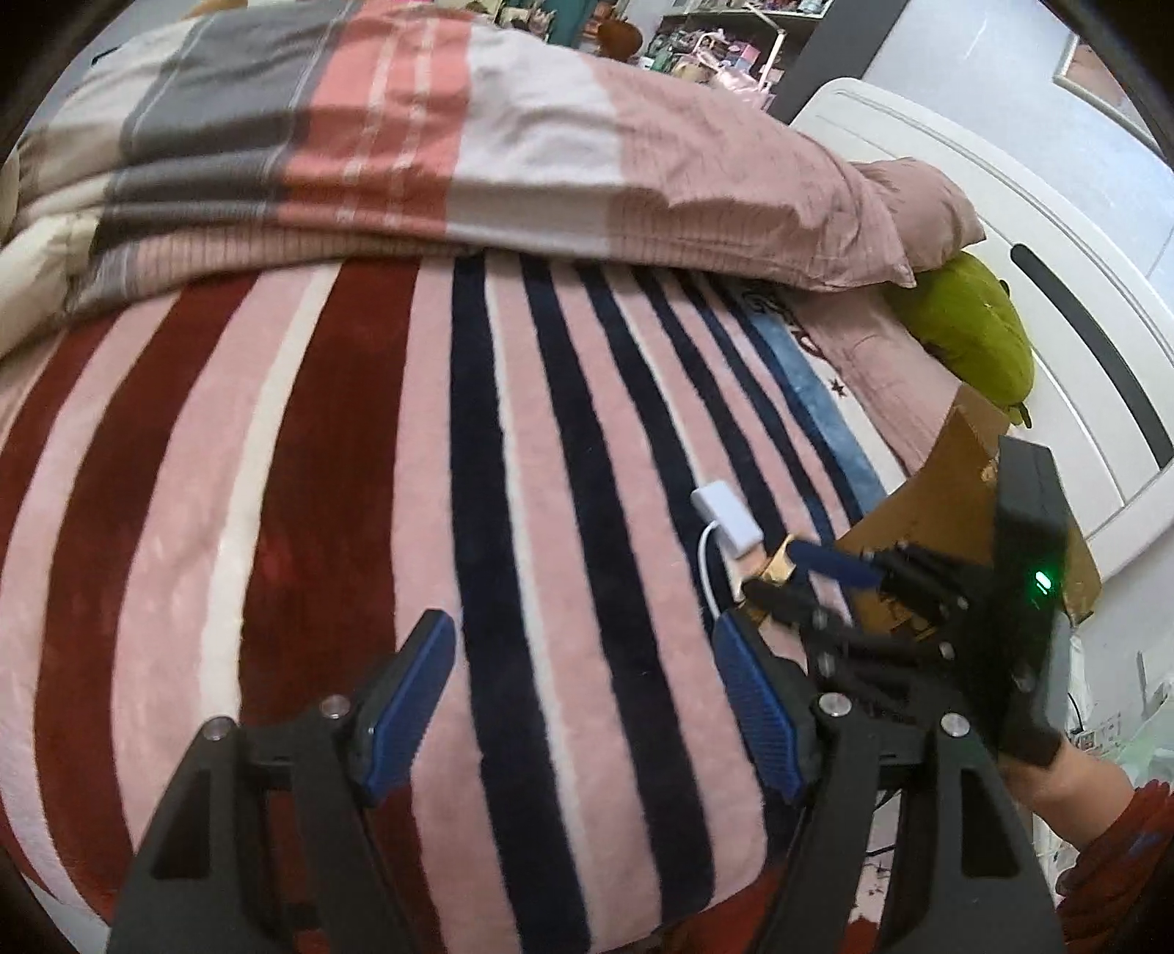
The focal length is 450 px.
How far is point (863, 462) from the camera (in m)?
0.426
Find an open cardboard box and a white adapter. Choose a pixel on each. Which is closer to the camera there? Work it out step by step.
Open cardboard box: pixel (947, 500), depth: about 22.2 cm
White adapter: pixel (727, 518), depth: about 29.1 cm
Depths: 22.2 < 29.1
Closer: open cardboard box
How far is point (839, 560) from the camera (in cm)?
20.3
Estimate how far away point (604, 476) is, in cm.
28.7
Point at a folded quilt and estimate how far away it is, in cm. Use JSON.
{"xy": [514, 133], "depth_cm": 32.1}
